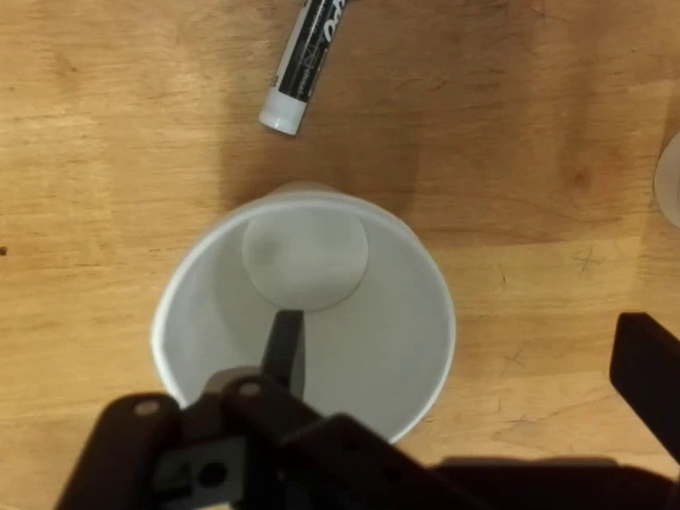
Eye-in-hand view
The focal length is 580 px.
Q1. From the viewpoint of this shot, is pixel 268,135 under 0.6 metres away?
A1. Yes

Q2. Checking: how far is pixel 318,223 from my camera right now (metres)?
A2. 0.284 metres

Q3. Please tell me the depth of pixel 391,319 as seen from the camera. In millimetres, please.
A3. 245 millimetres

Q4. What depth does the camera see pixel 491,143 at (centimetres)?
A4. 28.1 centimetres

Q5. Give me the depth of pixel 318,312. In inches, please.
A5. 11.7 inches

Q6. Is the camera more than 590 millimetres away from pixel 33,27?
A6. No

